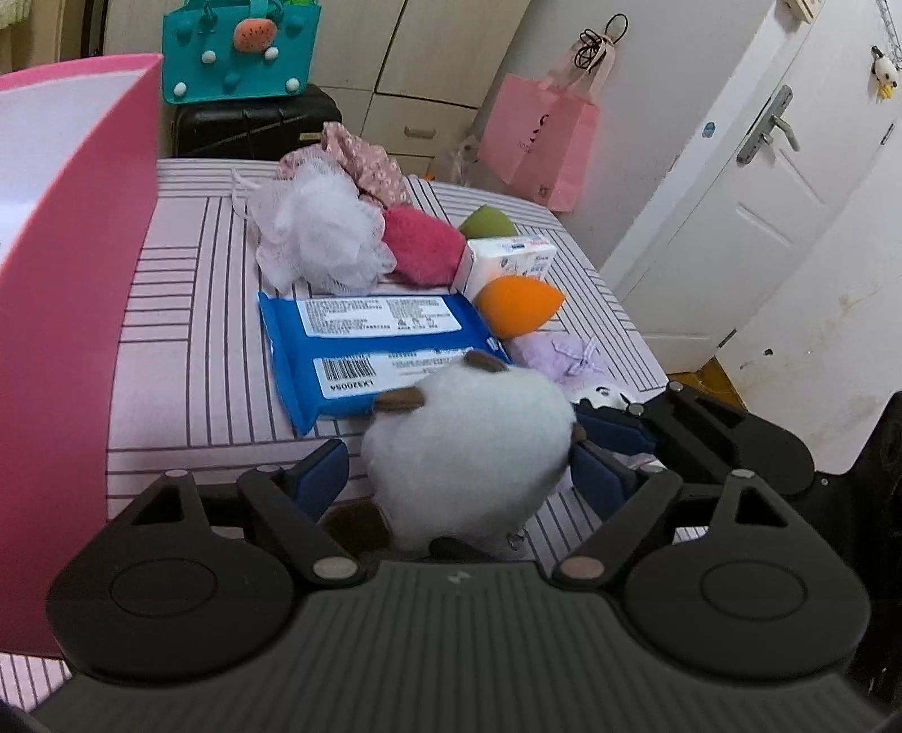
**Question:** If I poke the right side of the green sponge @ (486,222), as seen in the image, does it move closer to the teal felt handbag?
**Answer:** yes

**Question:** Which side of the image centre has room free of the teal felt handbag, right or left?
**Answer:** right

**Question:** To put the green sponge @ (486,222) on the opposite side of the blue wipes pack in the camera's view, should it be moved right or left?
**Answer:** left

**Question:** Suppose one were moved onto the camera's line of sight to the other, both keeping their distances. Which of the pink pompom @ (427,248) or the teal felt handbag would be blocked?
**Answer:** the teal felt handbag

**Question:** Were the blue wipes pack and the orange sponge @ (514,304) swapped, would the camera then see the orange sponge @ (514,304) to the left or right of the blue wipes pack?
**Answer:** left

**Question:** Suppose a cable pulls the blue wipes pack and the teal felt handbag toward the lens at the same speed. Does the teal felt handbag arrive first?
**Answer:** no

